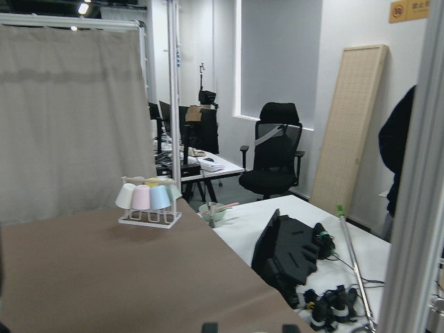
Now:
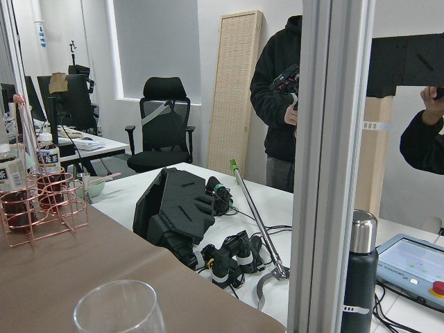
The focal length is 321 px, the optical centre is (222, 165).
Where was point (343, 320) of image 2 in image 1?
out of view
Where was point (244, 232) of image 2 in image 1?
[342, 286]
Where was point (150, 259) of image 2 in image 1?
[265, 296]
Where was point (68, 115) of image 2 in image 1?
[198, 140]
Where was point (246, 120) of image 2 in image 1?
[358, 152]
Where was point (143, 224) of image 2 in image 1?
[260, 263]
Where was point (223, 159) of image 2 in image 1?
[330, 188]
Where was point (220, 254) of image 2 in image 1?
[319, 304]
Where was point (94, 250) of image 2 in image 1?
[223, 278]
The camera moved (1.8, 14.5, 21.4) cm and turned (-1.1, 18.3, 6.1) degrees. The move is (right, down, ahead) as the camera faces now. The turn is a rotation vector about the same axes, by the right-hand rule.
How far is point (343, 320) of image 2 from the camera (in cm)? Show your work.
Match in image 1: out of view, so can't triangulate
Depth ≈ 55.2 cm
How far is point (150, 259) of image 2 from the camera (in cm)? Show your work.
Match in image 1: (265, 296)
Lens distortion: small
Without the rotation = (265, 296) rotated by (1.1, -18.3, -6.1) degrees = (175, 289)
Shift in y = 289 − 259 = 30 px
Pixels from centre = 289 − 165 = 124 px
Depth = (focal length × move down − pixels from centre × move ahead) / shift = (321 × 14.5 − 124 × 21.4) / 30 = (4654.5 − 2653.6) / 30 = 2000.9 / 30 = 66.7 cm
